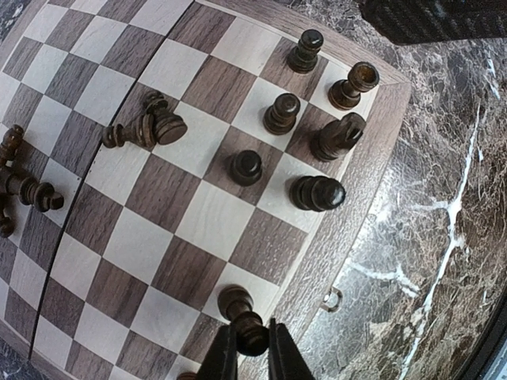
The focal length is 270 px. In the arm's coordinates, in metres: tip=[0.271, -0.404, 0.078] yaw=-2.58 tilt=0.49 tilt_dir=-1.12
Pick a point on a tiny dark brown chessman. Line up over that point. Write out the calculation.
Tiny dark brown chessman: pixel (344, 94)
Spot straight below the gripper: (249, 309)
Offset right in the image ≈ 0.049 m
Offset up in the image ≈ 0.103 m
Image right, in the arm's axes = (cos(yaw), sin(yaw)) = (cos(-2.58), sin(-2.58)) = (-0.846, -0.533)
Image up, in the arm's axes = (-sin(yaw), cos(yaw)) = (0.533, -0.846)
Move = offset right · image right + offset up · image up = 0.049 · (-0.846, -0.533) + 0.103 · (0.533, -0.846) = (0.013, -0.113) m
Target = tip + move = (0.271, -0.404) + (0.013, -0.113) = (0.284, -0.517) m
Distance to move = √(0.013² + (-0.113)²) = 0.114 m
Already lined up (within 0.02 m)? 0.114 ≥ 0.02, so no
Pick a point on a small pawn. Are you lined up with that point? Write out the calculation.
Small pawn: pixel (279, 120)
Spot straight below the gripper: (249, 309)
Offset right in the image ≈ 0.014 m
Offset up in the image ≈ 0.087 m
Image right, in the arm's axes = (cos(yaw), sin(yaw)) = (cos(-2.58), sin(-2.58)) = (-0.846, -0.533)
Image up, in the arm's axes = (-sin(yaw), cos(yaw)) = (0.533, -0.846)
Move = offset right · image right + offset up · image up = 0.014 · (-0.846, -0.533) + 0.087 · (0.533, -0.846) = (0.035, -0.081) m
Target = tip + move = (0.271, -0.404) + (0.035, -0.081) = (0.306, -0.485) m
Distance to move = √(0.035² + (-0.081)²) = 0.088 m
Lined up (within 0.02 m)? 0.088 ≥ 0.02, so no
